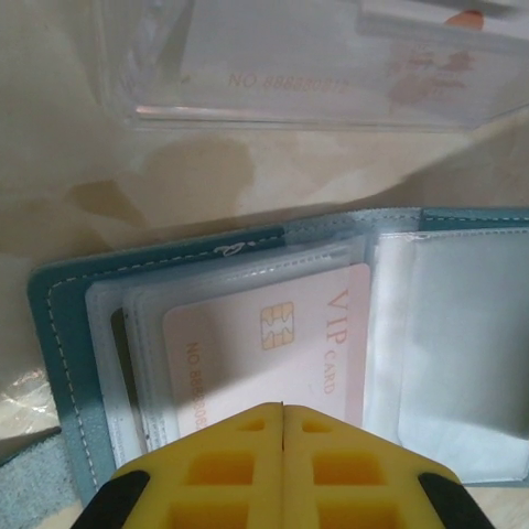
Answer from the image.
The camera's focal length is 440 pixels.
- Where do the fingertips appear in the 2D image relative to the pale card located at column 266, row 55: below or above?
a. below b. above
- a
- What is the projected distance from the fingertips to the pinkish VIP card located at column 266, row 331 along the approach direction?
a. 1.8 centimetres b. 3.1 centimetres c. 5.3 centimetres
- a
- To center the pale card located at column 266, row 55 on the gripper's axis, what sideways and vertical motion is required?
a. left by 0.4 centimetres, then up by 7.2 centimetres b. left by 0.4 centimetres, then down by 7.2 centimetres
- a
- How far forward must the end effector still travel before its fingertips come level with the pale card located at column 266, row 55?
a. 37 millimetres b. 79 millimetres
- a
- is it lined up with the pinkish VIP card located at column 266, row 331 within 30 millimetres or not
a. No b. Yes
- b
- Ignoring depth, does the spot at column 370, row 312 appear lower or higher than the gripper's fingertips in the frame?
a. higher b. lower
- a
